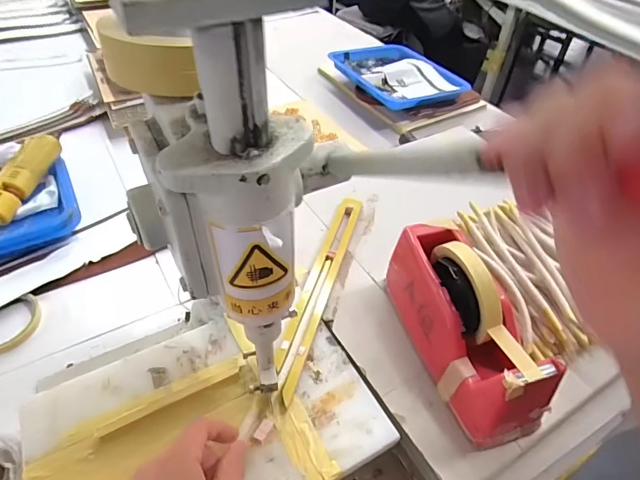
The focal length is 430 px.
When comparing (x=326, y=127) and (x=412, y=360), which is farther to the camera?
(x=326, y=127)

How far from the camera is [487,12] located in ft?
6.073

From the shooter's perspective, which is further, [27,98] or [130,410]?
[27,98]

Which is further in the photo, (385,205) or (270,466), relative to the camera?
(385,205)

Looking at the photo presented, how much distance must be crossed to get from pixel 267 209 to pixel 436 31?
2.208 metres

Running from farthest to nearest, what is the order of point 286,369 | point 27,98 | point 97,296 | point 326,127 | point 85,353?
point 27,98 → point 326,127 → point 97,296 → point 85,353 → point 286,369

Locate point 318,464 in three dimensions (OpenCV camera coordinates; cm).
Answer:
(-0.1, 19.4, 36.8)

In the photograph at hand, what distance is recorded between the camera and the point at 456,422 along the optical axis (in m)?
0.394

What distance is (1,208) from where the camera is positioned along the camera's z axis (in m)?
0.598

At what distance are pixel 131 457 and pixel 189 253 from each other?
0.748 feet

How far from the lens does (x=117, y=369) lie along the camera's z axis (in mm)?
423

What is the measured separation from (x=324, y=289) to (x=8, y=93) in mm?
1015

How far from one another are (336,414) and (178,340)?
182mm

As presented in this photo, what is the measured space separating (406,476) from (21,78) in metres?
1.225

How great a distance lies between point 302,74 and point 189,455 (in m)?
0.895

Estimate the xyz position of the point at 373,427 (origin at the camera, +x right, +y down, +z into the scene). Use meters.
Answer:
(0.050, 0.173, 0.393)

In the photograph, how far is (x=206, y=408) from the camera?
39.8 cm

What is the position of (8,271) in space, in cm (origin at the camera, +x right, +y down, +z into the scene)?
(-40.7, 4.1, 55.3)

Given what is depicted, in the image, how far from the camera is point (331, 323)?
470 mm

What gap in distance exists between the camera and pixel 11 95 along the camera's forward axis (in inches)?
40.30

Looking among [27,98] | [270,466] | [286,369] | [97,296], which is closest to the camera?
[270,466]

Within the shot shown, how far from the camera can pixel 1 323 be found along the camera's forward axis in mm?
513

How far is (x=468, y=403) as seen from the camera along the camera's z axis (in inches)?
14.76
